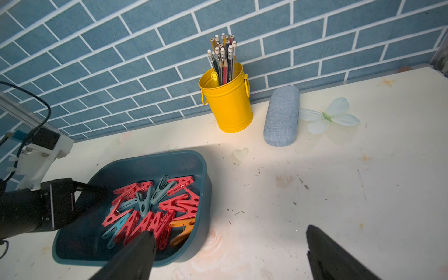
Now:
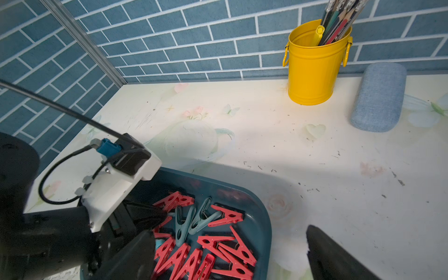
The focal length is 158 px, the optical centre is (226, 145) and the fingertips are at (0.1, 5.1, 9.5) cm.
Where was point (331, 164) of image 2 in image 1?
[253, 183]
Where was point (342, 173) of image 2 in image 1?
[262, 189]
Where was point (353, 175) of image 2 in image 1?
[270, 189]
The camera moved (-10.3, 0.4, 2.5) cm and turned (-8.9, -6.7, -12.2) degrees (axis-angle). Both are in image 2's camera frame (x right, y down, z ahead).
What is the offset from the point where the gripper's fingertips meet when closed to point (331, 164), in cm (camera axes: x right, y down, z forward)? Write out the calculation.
Match in image 1: (253, 183)
Lens distortion: small
Corrected for the turn = (253, 183) rotated by (8.9, 6.7, 12.2) degrees = (265, 165)
Shift in x = 265 - 331 = -66 px
Pixels from centre = 265 - 226 = 39 px
Depth = (focal length * move right - pixels from centre * move ahead) / shift = (158 * (-10.3) - 39 * 2.5) / (-66) = (-1627.4 - 97.5) / (-66) = -1724.9 / (-66) = 26.1 cm
Right of the camera ≈ 17.5 cm
Down from the camera ≈ 3.0 cm
Offset = (right, down, depth) - fingertips = (17.5, 3.0, 26.1) - (0.1, 5.1, 9.5) = (17.4, -2.1, 16.6) cm
Between the fingers? no
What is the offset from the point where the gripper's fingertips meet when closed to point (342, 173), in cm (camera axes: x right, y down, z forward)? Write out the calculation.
Match in image 1: (262, 189)
Lens distortion: small
Corrected for the turn = (262, 189) rotated by (8.9, 6.7, 12.2) degrees = (273, 173)
Shift in x = 273 - 342 = -69 px
Pixels from centre = 273 - 226 = 47 px
Depth = (focal length * move right - pixels from centre * move ahead) / shift = (158 * (-10.3) - 47 * 2.5) / (-69) = (-1627.4 - 117.5) / (-69) = -1744.9 / (-69) = 25.3 cm
Right of the camera ≈ 18.7 cm
Down from the camera ≈ 4.2 cm
Offset = (right, down, depth) - fingertips = (18.7, 4.2, 25.3) - (0.1, 5.1, 9.5) = (18.6, -0.9, 15.8) cm
Between the fingers? no
